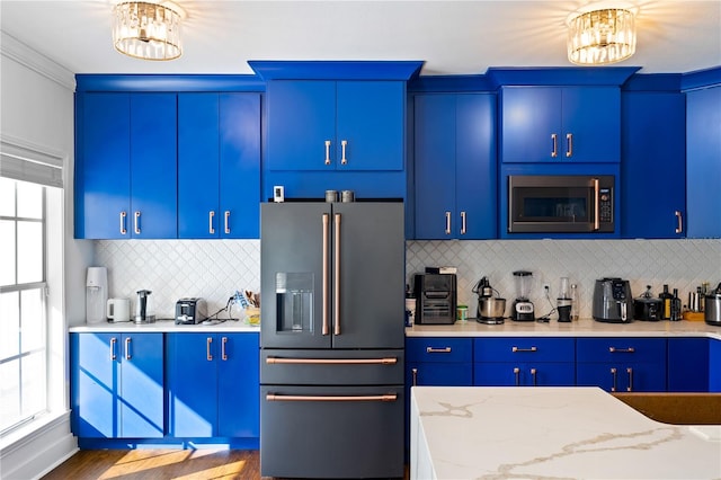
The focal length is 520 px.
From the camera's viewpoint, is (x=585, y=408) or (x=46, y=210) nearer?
(x=585, y=408)

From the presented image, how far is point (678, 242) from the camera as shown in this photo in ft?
12.5

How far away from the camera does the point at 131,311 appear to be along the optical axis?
151 inches

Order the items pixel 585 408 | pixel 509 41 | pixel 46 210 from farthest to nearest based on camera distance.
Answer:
pixel 46 210, pixel 509 41, pixel 585 408

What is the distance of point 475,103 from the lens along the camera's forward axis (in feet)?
11.6

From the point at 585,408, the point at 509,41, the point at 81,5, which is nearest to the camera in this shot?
the point at 585,408

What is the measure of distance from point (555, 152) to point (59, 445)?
12.2ft

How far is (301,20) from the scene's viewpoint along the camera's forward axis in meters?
2.60

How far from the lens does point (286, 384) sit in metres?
3.05

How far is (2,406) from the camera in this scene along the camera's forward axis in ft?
9.93

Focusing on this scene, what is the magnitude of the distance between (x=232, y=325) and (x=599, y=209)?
258cm

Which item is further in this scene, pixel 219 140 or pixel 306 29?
pixel 219 140

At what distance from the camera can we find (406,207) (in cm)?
349

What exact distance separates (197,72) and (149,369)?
1.99 meters

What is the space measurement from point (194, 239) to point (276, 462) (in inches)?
63.5

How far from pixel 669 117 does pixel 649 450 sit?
2874 millimetres

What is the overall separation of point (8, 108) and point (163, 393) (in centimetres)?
194

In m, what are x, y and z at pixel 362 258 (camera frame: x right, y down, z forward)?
(0.01, 0.11, 3.03)

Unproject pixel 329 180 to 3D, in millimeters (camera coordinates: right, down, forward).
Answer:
(-199, -380, 3336)

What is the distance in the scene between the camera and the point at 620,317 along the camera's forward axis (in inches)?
140

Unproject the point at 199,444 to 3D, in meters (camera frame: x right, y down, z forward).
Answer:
(-1.09, 1.39, 3.52)

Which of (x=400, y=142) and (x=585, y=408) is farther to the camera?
(x=400, y=142)

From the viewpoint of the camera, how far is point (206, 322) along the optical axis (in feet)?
12.0
